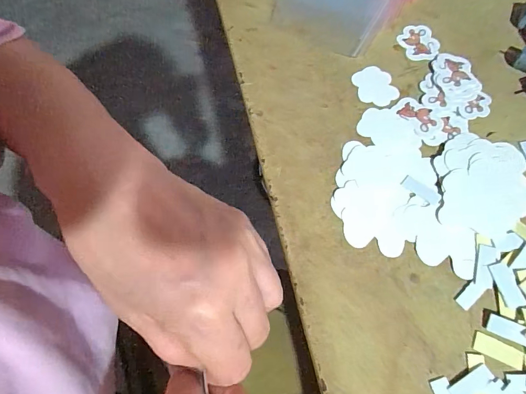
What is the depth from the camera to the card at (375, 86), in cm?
30.7
